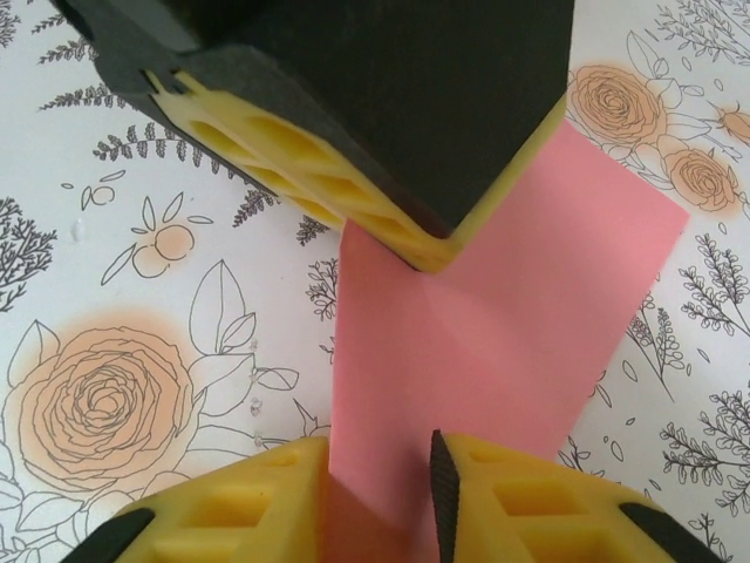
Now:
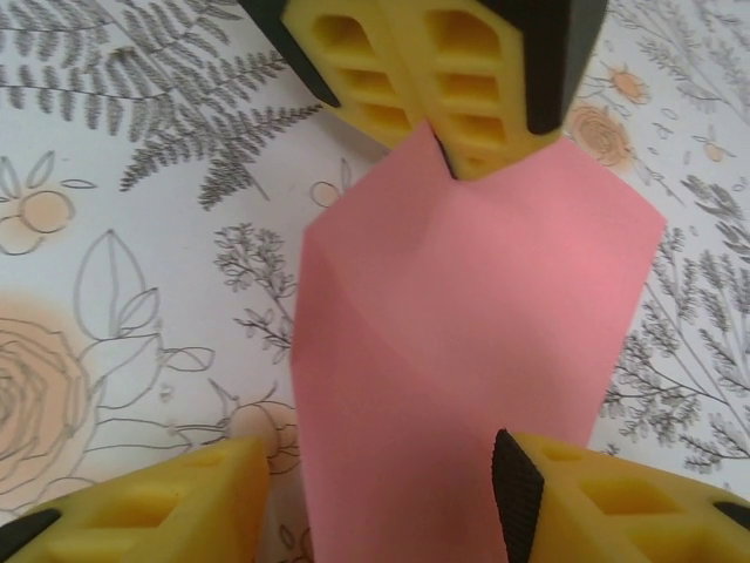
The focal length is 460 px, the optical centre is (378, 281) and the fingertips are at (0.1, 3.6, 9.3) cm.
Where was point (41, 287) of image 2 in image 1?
[164, 306]
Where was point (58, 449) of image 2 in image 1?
[166, 446]
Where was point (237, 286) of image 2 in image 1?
[324, 316]
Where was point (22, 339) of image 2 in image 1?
[146, 348]
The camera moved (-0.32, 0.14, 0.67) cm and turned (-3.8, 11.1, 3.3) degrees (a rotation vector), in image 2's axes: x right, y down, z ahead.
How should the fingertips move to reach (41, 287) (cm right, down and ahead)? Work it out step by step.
Match in image 1: (164, 306)
Lens distortion: small
Corrected for the turn = (164, 306) rotated by (3.8, -11.1, -3.3) degrees = (45, 293)
Parallax in y = 293 - 287 = 6 px, too small to triangulate
Depth by eye ~ 9.9 cm
Right of the camera ~ -7.4 cm
Down from the camera ~ 0.1 cm
Offset = (right, down, depth) - fingertips = (-7.4, 0.1, 9.9) - (0.1, 3.6, 9.3) = (-7.5, -3.5, 0.6) cm
Would the fingertips close on that exact spot? no
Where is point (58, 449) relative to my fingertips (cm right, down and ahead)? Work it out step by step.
Match in image 1: (166, 446)
Lens distortion: small
Corrected for the turn = (166, 446) rotated by (3.8, -11.1, -3.3) degrees = (63, 445)
Parallax in x = 63 - 58 = 5 px, too small to triangulate
Depth by eye ~ 9.1 cm
Right of the camera = (x - centre x) * depth / focal length = (58 - 378) * 9.1 / 460 = -6.3 cm
Down from the camera = (y - centre y) * depth / focal length = (449 - 281) * 9.1 / 460 = 3.3 cm
Offset = (right, down, depth) - fingertips = (-6.3, 3.3, 9.1) - (0.1, 3.6, 9.3) = (-6.4, -0.3, -0.2) cm
Would the fingertips close on that exact spot? no
